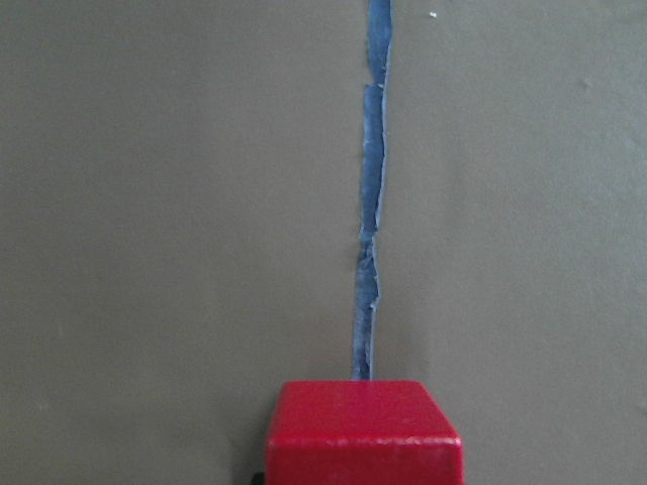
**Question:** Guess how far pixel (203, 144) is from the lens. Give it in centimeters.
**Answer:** 17.4

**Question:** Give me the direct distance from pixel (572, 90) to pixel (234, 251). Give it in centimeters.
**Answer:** 14.3

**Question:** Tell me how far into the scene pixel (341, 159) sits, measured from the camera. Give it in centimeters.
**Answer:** 17.6

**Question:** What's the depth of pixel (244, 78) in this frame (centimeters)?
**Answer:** 17.6

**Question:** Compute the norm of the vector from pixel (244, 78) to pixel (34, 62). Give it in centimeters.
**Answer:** 7.7

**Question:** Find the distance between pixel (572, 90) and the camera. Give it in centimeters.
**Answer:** 18.1

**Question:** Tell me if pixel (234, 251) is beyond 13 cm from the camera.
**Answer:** Yes.

